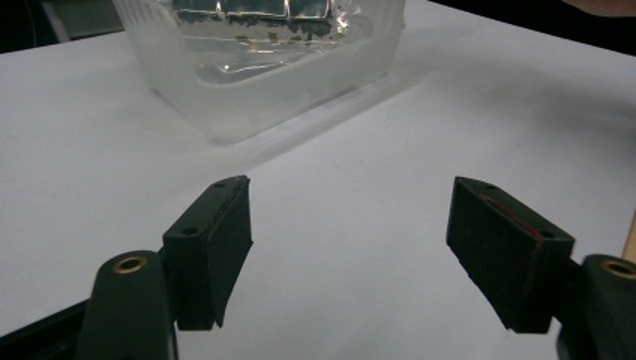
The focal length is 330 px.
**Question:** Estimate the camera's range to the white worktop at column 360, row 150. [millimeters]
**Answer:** Roughly 254 millimeters.

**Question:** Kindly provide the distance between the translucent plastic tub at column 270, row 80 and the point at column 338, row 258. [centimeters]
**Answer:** 13.4 centimeters or so.

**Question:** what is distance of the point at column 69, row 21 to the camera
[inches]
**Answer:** 51.7 inches, roughly.

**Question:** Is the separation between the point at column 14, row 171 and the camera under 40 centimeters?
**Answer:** Yes

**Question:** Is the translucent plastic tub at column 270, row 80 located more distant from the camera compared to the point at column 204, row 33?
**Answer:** No

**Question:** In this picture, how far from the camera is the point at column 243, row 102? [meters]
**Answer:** Somewhere near 0.227 meters.

